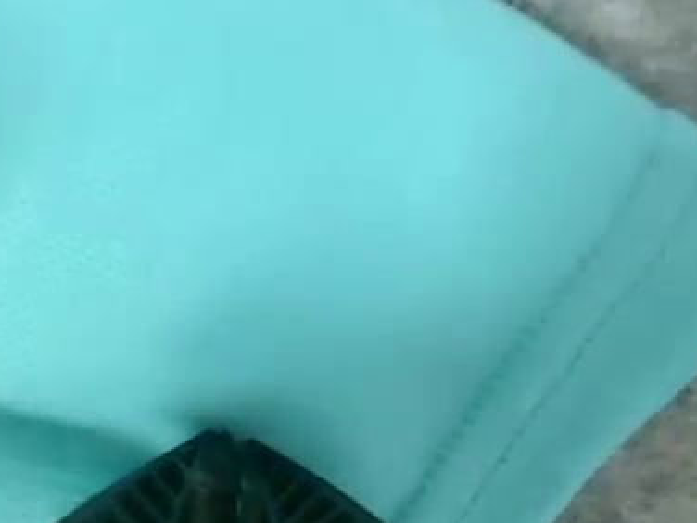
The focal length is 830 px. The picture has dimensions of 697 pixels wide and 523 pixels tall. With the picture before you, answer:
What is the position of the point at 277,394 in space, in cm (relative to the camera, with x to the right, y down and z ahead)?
(-1.0, 1.9, 11.6)

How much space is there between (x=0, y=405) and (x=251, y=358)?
0.036m

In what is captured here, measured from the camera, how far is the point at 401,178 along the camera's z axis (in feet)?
0.364

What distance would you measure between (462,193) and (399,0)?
0.083 feet

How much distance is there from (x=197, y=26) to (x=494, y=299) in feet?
0.172

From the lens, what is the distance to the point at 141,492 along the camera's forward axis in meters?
0.106

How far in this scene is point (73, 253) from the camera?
109 millimetres

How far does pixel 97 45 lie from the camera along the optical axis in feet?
0.341

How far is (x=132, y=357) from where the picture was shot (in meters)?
0.113

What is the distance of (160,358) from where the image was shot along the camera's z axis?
4.47 inches

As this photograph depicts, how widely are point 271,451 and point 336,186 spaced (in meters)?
0.038

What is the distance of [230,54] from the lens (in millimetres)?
106

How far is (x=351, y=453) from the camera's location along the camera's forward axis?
0.390ft

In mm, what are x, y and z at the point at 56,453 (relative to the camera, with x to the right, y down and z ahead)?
(-42, 27, 115)

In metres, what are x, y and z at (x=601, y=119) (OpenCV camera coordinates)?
(0.032, -0.018, 0.112)

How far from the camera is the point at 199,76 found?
0.106 meters

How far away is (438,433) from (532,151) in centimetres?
4.1

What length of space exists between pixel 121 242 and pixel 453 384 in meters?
0.050
